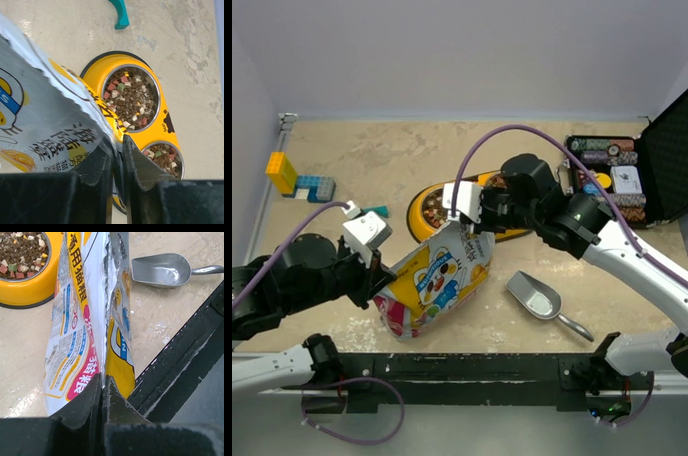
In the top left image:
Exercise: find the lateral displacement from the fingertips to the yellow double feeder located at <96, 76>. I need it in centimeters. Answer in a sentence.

The sideways correction needed to align the end effector with the yellow double feeder located at <96, 76> is 4.4 centimeters to the left.

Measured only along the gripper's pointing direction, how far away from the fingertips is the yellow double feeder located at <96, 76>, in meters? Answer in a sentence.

The fingertips would draw even with the yellow double feeder located at <96, 76> after a forward move of 0.237 meters.

